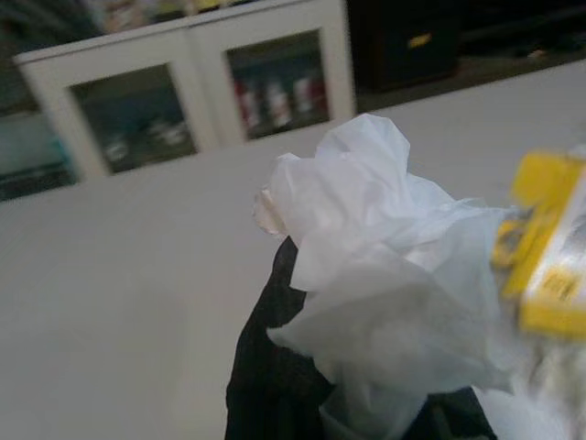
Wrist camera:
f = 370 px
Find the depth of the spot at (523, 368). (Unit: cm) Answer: 16.6
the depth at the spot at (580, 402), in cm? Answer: 14.7
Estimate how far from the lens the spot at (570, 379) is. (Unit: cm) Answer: 15.6
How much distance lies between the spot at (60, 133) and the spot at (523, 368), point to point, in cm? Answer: 102.0
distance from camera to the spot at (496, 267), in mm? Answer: 237
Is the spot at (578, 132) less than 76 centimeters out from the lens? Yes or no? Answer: Yes.
